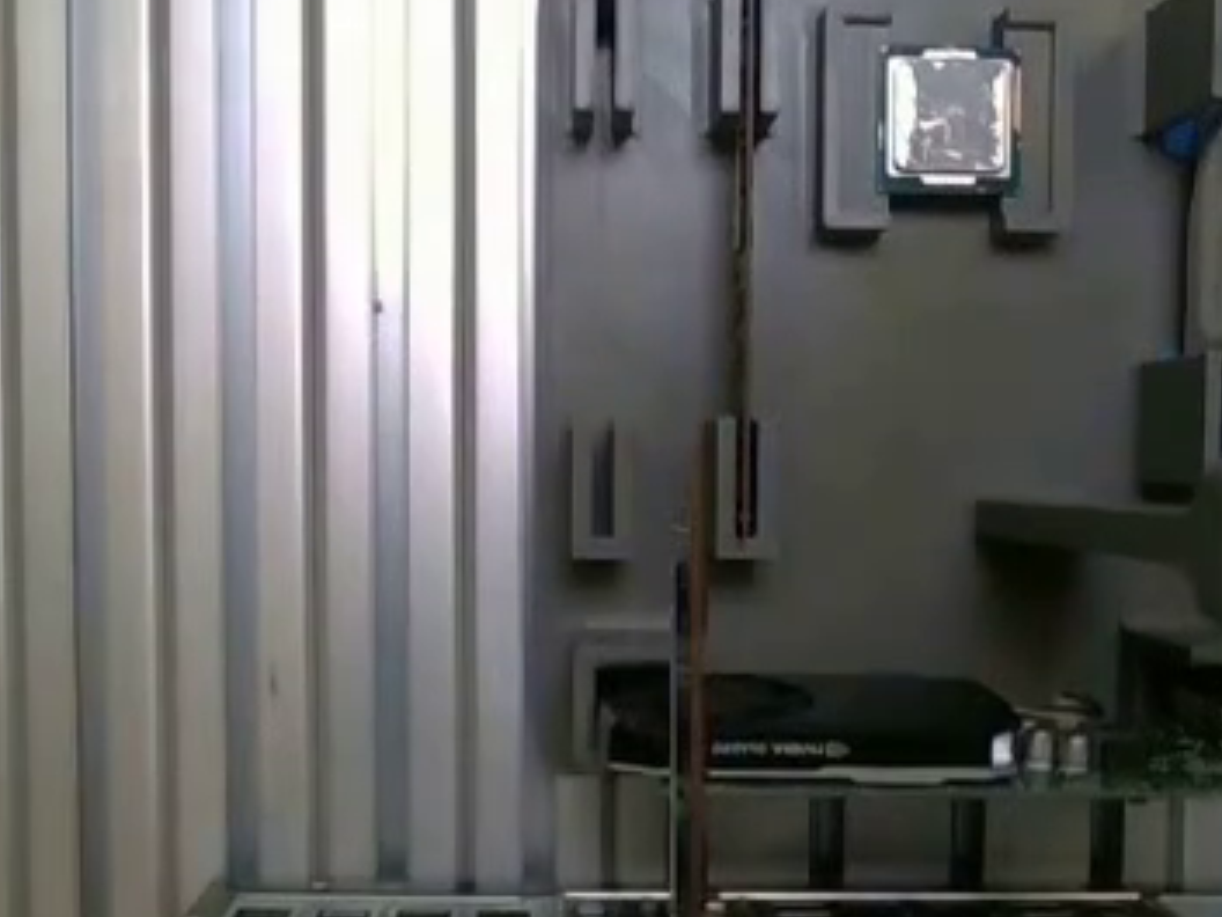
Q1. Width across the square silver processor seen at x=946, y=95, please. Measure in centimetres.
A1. 3 cm.

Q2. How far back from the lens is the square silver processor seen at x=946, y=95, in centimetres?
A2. 35 cm.

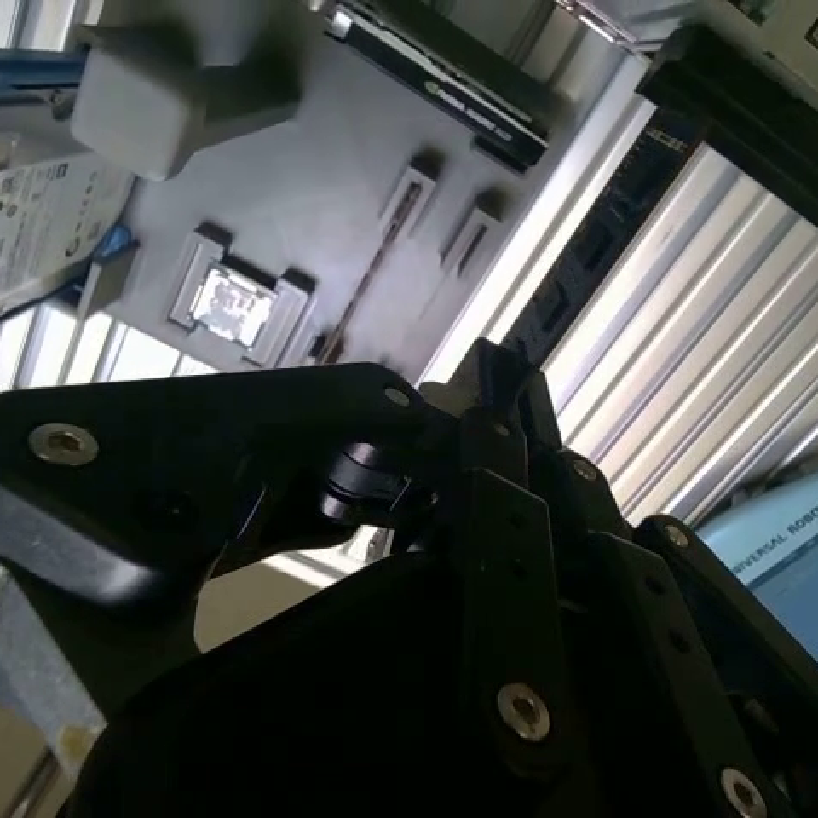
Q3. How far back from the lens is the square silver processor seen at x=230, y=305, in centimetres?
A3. 35 cm.

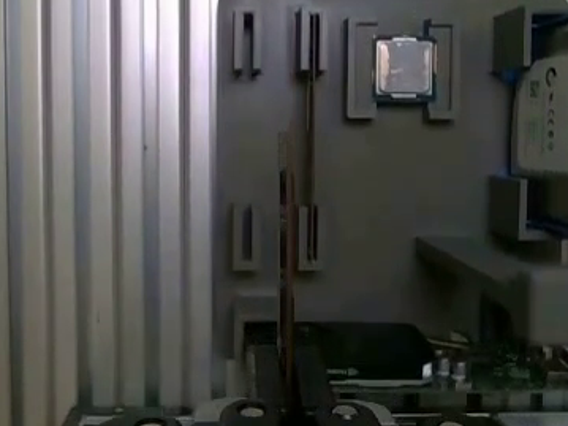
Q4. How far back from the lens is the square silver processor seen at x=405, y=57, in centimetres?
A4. 35 cm.

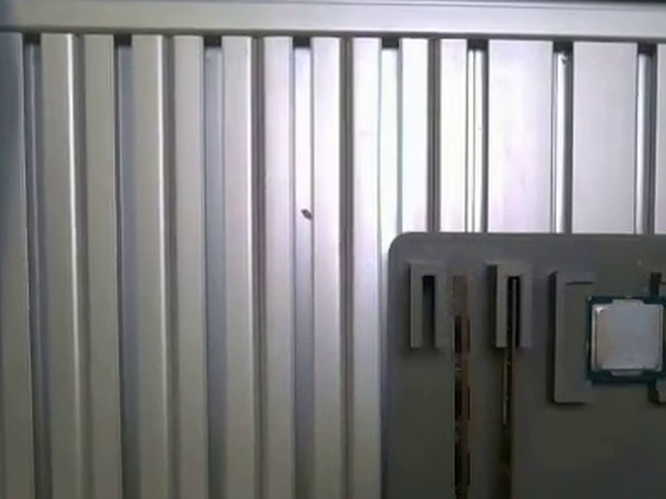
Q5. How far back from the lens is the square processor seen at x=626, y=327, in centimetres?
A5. 29 cm.

